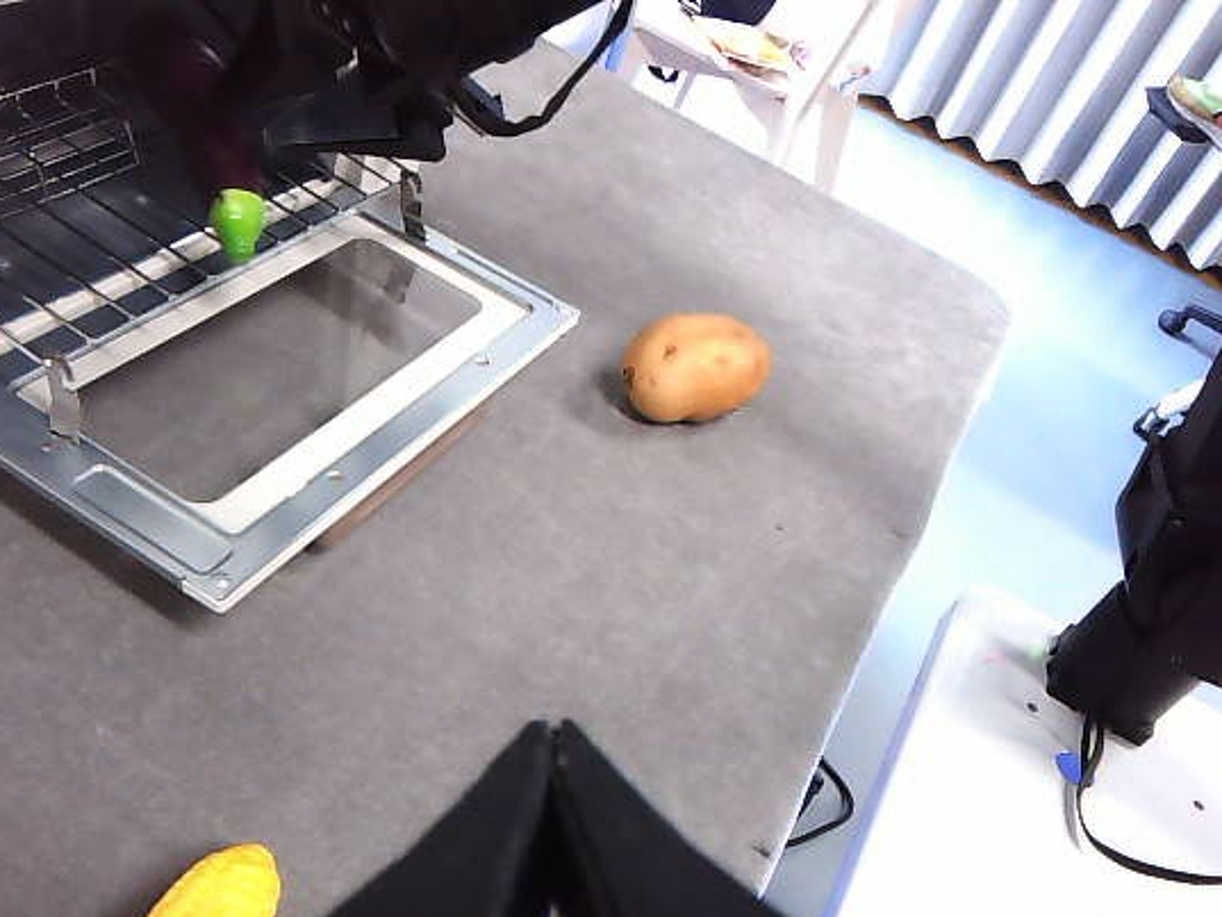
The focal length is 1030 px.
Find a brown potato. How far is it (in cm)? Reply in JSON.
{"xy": [699, 365], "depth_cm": 58.3}
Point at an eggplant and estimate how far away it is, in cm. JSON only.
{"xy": [240, 221], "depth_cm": 51.1}
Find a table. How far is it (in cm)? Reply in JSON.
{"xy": [670, 617], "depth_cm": 51.5}
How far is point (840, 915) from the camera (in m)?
0.429
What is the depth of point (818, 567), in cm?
56.9
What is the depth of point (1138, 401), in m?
2.397
